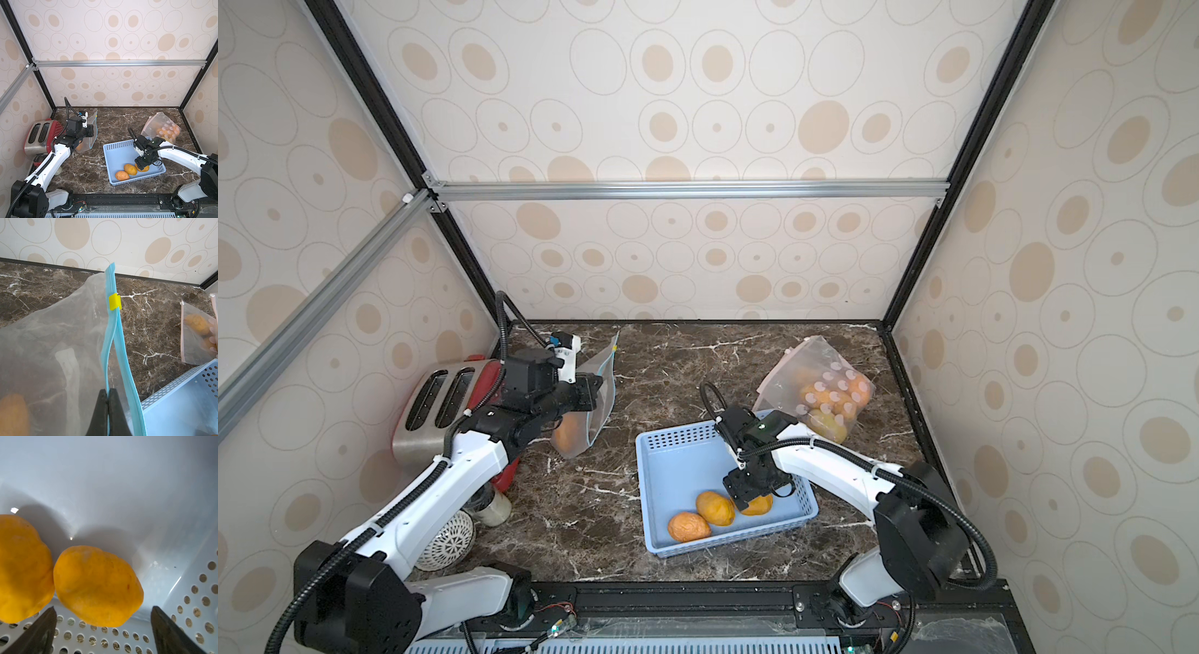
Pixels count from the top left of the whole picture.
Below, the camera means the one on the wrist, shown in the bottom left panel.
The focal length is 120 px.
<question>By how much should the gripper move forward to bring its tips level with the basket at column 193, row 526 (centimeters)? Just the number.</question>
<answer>6.0</answer>
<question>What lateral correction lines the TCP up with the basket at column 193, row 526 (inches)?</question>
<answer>3.7 right</answer>
